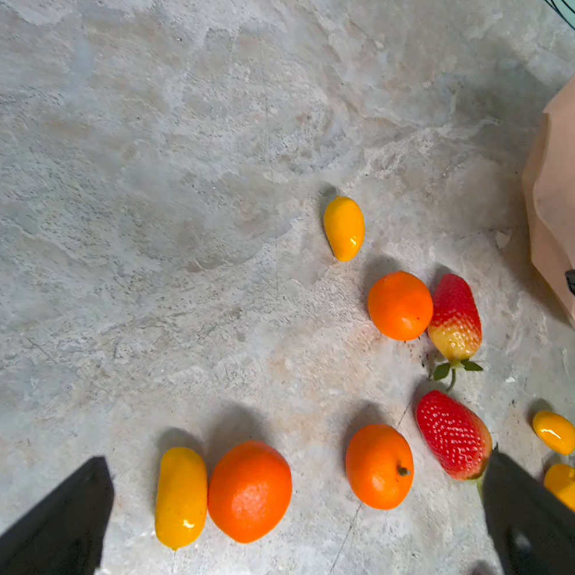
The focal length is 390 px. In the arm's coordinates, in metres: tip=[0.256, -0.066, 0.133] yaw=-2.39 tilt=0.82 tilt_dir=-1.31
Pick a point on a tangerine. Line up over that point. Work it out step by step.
Tangerine: at (250, 492)
Going straight down, the gripper lands at: (190, 402)
Error right in the image ≈ 0.024 m
Error up in the image ≈ -0.036 m
Image right, in the arm's axes = (cos(yaw), sin(yaw)) = (cos(-2.39), sin(-2.39)) = (-0.731, -0.683)
Image up, in the arm's axes = (-sin(yaw), cos(yaw)) = (0.683, -0.731)
Move = error right × image right + error up × image up = 0.024 × (-0.731, -0.683) + (-0.036) × (0.683, -0.731) = (-0.042, 0.010) m
Target = tip + move = (0.256, -0.066) + (-0.042, 0.010) = (0.214, -0.056) m
Distance to move = √((-0.042)² + 0.010²) = 0.043 m
Lined up already (within 0.02 m)? 0.043 ≥ 0.02, so no
